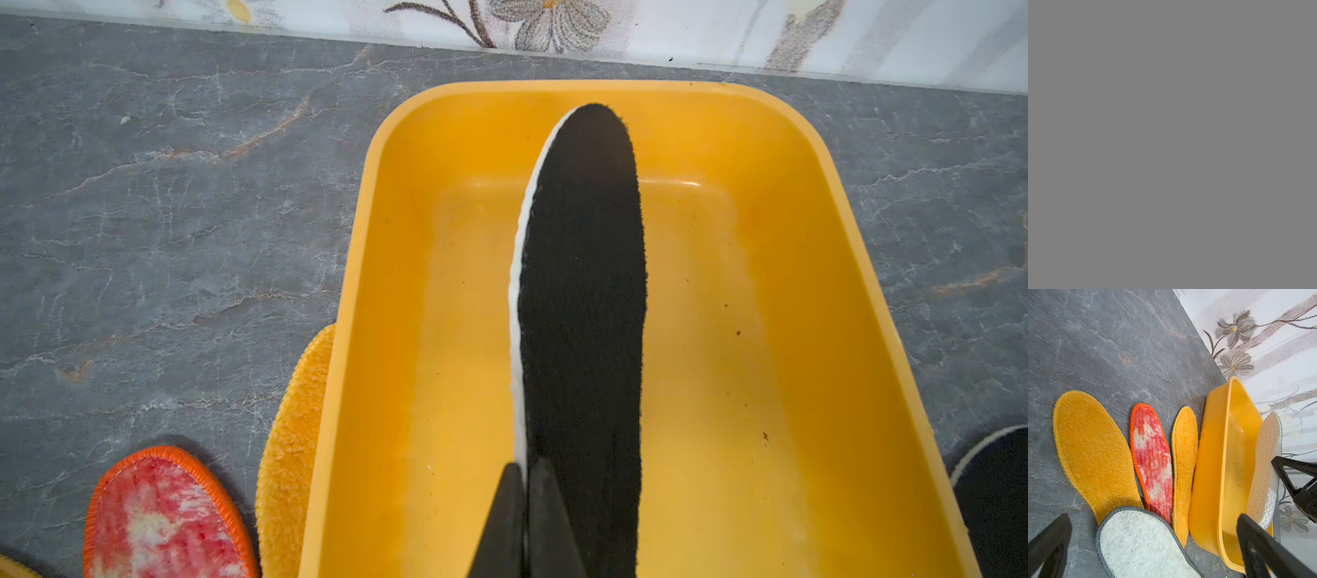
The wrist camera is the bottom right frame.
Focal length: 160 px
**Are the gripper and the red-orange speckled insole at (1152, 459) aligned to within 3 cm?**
no

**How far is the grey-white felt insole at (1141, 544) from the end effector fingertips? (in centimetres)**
~12.3 cm

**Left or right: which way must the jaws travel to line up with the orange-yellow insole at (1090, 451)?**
left

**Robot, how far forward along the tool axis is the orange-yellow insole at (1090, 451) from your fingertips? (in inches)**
~3.6 in

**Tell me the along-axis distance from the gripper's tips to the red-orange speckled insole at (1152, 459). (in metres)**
~0.137 m

